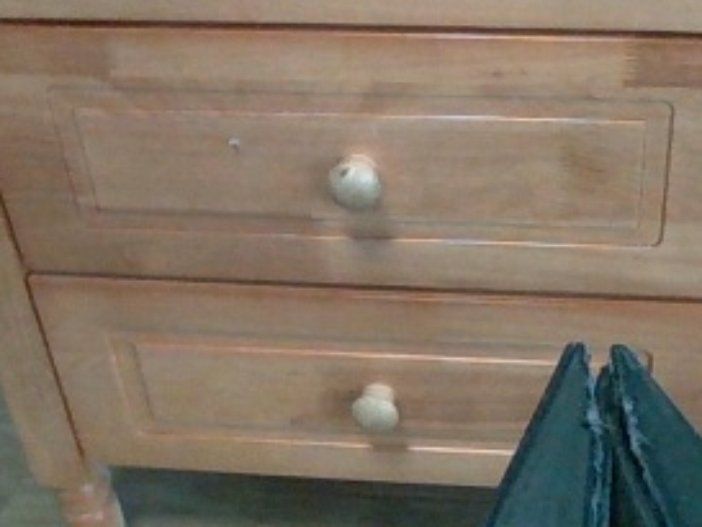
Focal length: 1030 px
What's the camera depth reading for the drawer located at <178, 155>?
51.1 cm
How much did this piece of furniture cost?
Can't tell from the photo.
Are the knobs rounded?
Yes, the knobs are rounded.
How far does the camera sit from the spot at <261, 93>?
48.0 cm
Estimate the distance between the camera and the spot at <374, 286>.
54.1 cm
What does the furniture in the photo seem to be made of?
It seems to be made of wood.
